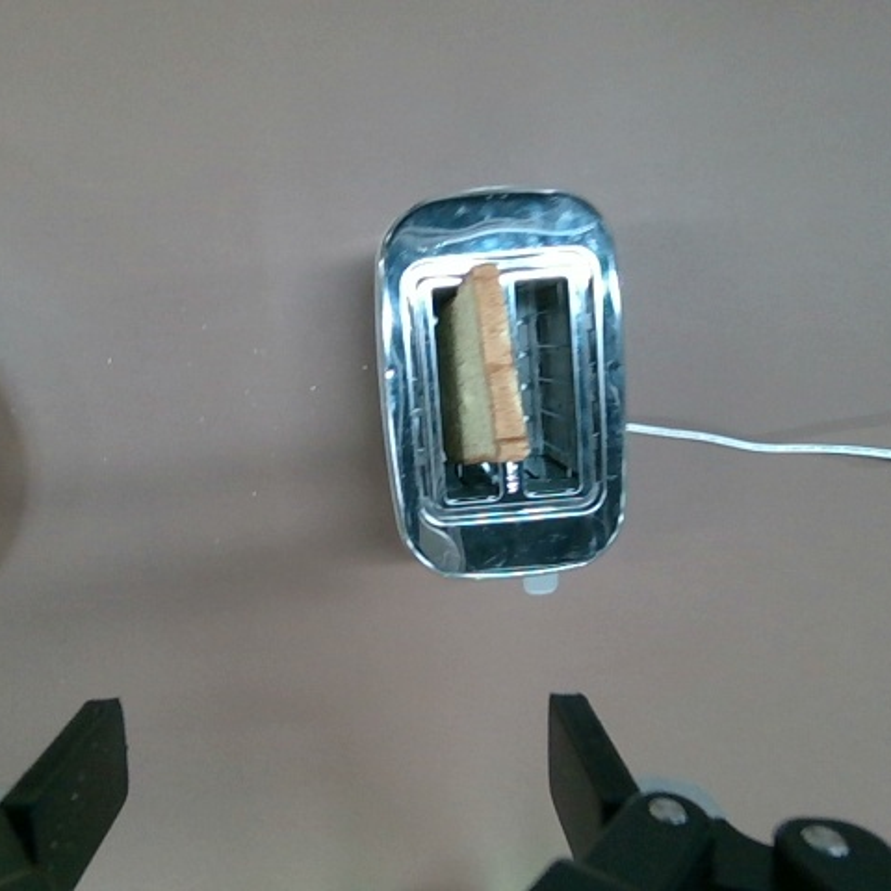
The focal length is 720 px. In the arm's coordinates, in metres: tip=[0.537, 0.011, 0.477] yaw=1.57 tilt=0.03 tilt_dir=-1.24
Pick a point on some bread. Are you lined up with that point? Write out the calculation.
Bread: at (477, 362)
Going straight down, the gripper lands at: (384, 447)
Error right in the image ≈ 0.061 m
Error up in the image ≈ 0.076 m
Image right, in the arm's axes = (cos(yaw), sin(yaw)) = (cos(1.57), sin(1.57)) = (0.001, 1.000)
Image up, in the arm's axes = (-sin(yaw), cos(yaw)) = (-1.000, 0.001)
Move = error right · image right + error up · image up = 0.061 · (0.001, 1.000) + 0.076 · (-1.000, 0.001) = (-0.076, 0.061) m
New position = tip + move = (0.537, 0.011) + (-0.076, 0.061) = (0.461, 0.072) m
Length of the move = √((-0.076)² + 0.061²) = 0.097 m
Lined up (within 0.02 m)? 0.097 ≥ 0.02, so no
